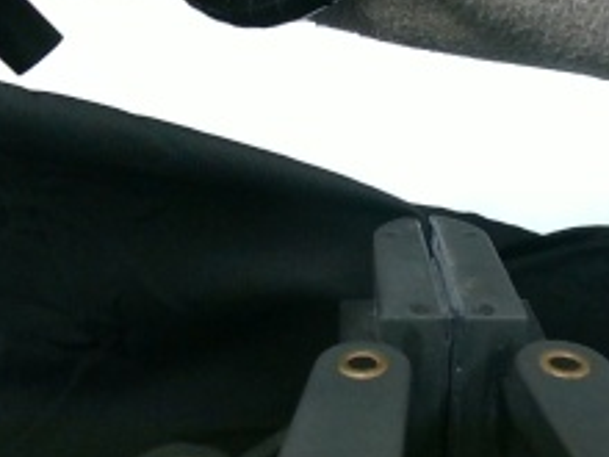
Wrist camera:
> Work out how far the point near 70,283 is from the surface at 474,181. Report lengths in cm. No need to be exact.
Around 21 cm.
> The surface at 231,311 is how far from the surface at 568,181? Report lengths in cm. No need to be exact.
Roughly 20 cm in a straight line.
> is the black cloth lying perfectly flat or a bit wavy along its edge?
a bit wavy
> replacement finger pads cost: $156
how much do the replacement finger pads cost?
the replacement finger pads cost $156.
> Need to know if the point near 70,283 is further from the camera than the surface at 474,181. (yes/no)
No.
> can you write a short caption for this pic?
a dark gripper in front of black fabric, with a bright white area behind it.
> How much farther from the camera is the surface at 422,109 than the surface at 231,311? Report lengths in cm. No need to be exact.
Looks like 12 cm.
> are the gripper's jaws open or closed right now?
the gripper is closed, with its two fingers pressed together.
